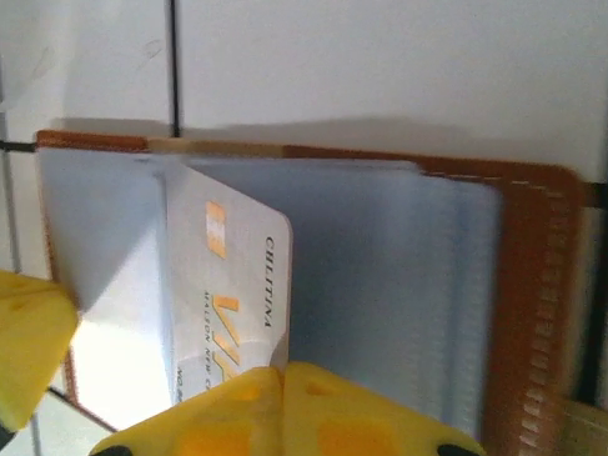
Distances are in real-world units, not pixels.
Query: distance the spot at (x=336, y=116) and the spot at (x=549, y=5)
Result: 4.2 centimetres.
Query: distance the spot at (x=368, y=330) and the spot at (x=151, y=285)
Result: 6.4 centimetres.
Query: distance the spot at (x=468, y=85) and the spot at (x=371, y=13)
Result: 2.4 centimetres.
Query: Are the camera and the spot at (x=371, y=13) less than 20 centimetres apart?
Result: Yep.
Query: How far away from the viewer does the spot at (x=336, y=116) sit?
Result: 10.4 centimetres.
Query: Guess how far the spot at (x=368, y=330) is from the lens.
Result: 10.4 centimetres.
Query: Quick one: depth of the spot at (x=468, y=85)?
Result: 8.9 centimetres.
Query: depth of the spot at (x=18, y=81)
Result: 17.1 centimetres.
